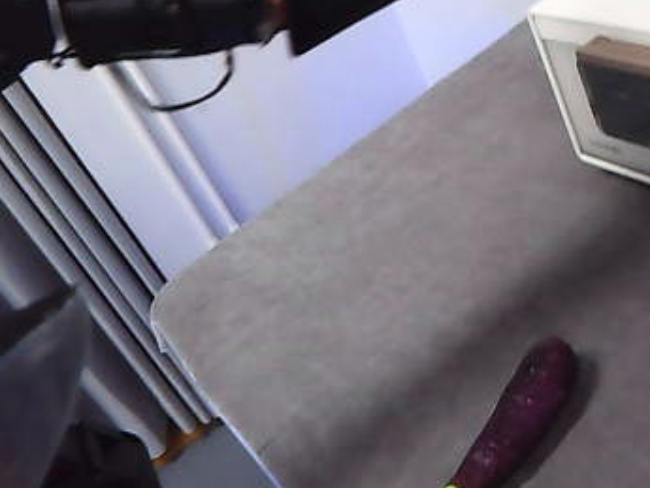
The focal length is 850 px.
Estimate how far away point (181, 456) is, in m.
1.851
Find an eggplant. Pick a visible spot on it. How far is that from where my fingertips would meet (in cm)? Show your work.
Where the fingertips would meet: pixel (391, 306), depth: about 13.4 cm
Eggplant: pixel (534, 398), depth: about 62.6 cm
Ahead = object depth - fingertip depth = 62.6 - 13.4 = 49.2 cm
Right of the fingertips: about 10.5 cm
Down from the fingertips: about 16.3 cm
Straight-line distance = sqrt(ahead^2 + right^2 + down^2) = sqrt(49.2^2 + 10.5^2 + 16.3^2) = 52.9 cm
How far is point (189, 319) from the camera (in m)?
0.926
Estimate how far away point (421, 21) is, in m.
1.728
